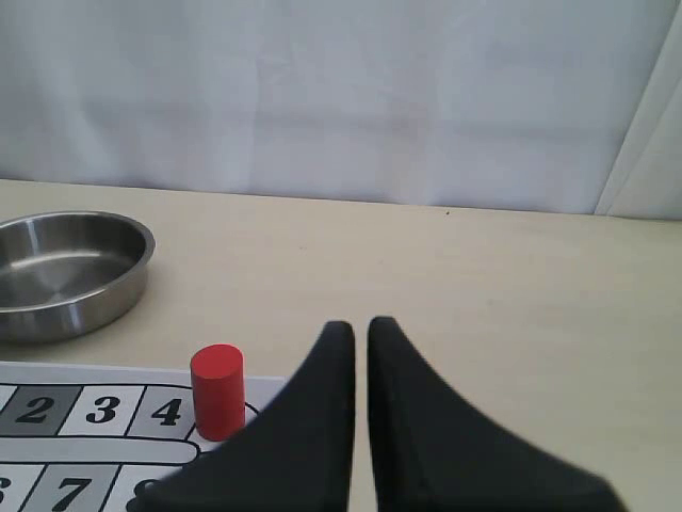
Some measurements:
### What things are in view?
A metal bowl, a red cylinder, a numbered board and dark gripper fingers are on or above a pale table, with a whitish sheet behind.

### Find the depth of the bowl seen at [76, 309].
Depth: 0.418 m.

### What is the distance between the camera and the point at [658, 474]?
Its depth is about 0.350 m.

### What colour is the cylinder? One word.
Red

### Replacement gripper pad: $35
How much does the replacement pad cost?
The replacement gripper pad costs $35.

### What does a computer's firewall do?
A firewall monitors network traffic and blocks connections that aren't allowed.

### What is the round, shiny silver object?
A metal bowl or pan

